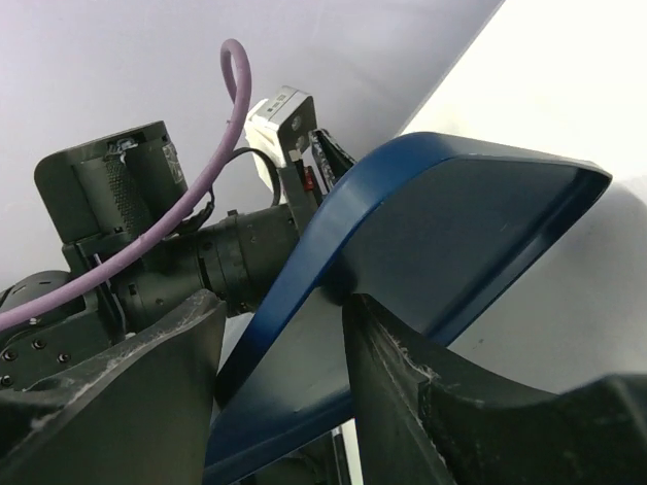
**Distance of the spot at pixel 18,150 from camera < 30cm? (Y/N)**
N

**Which of the two, the spot at pixel 283,320 or the spot at pixel 3,232, is further from the camera? Tell me briefly.**
the spot at pixel 3,232

**Is the spot at pixel 409,342 less than 6.1cm from the camera? (Y/N)**
N

